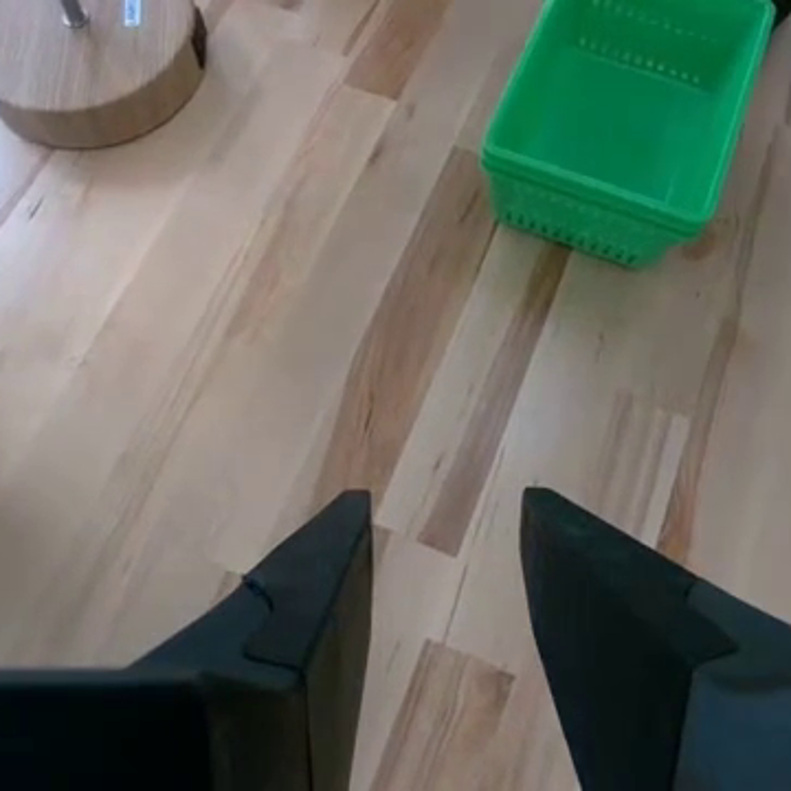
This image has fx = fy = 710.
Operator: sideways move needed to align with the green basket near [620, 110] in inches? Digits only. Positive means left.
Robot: -5.1
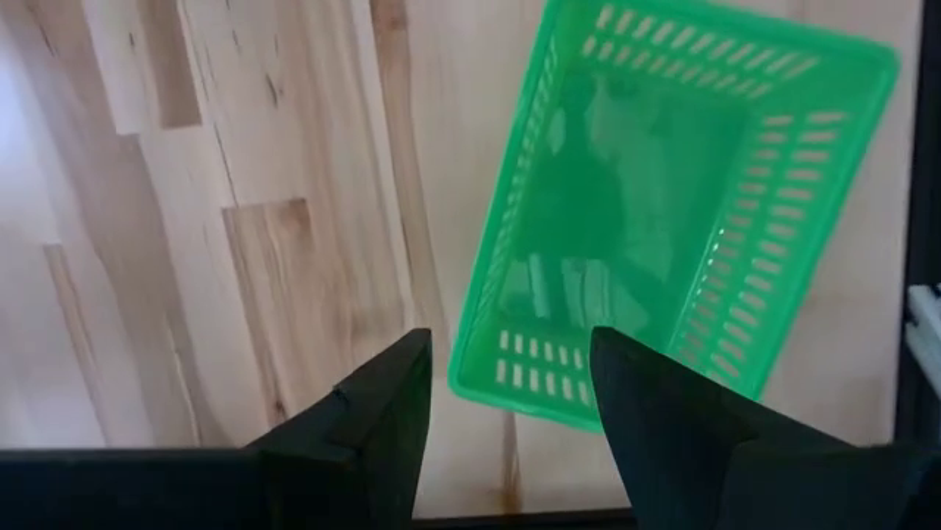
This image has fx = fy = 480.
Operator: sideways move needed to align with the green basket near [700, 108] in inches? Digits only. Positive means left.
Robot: -3.6
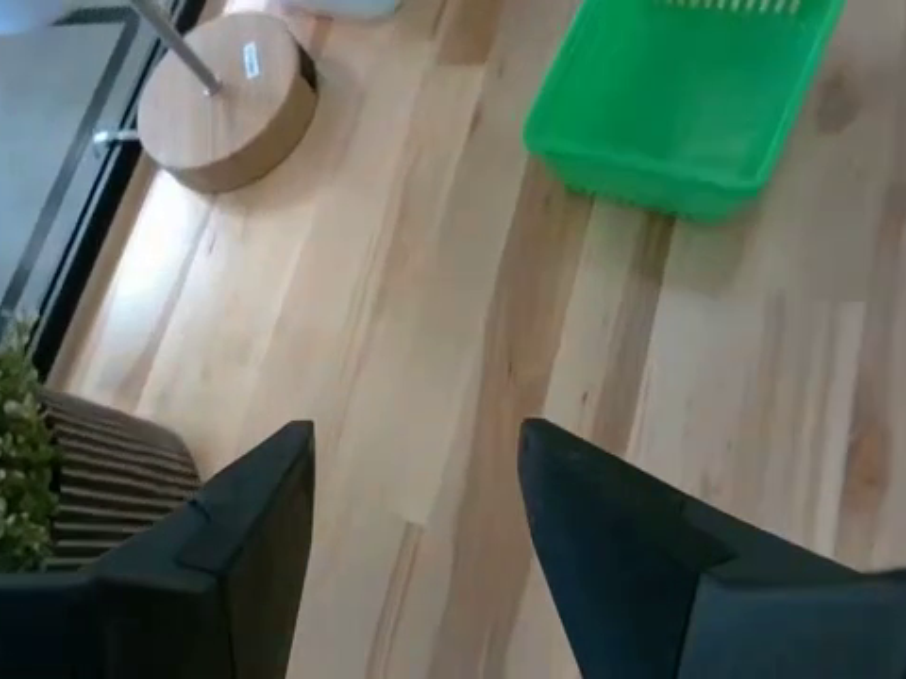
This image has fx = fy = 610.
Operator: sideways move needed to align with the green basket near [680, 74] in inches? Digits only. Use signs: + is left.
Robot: -6.8
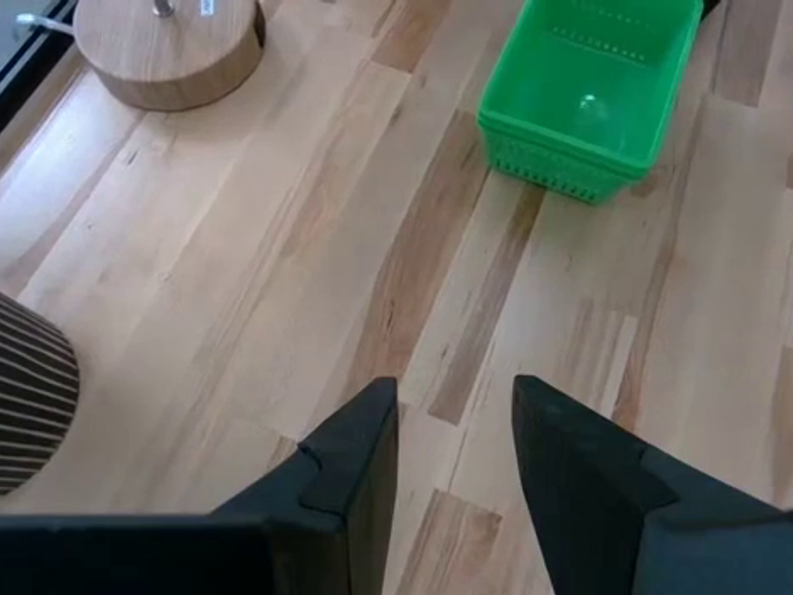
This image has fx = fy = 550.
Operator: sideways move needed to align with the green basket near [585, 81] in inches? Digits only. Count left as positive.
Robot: -5.0
